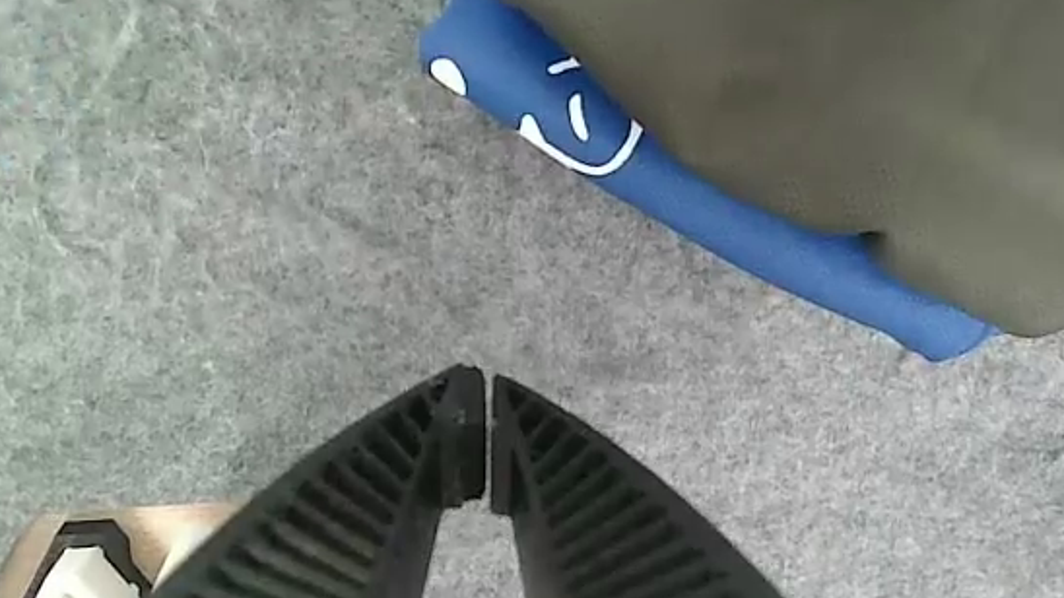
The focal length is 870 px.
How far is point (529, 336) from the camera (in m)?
0.256
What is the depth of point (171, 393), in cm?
24.6
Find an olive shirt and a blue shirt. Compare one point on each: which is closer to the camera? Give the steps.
Olive shirt: at (822, 2), depth: about 17.0 cm
Blue shirt: at (686, 202), depth: about 19.6 cm
Depths: 17.0 < 19.6
Closer: olive shirt
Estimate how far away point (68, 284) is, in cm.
23.5
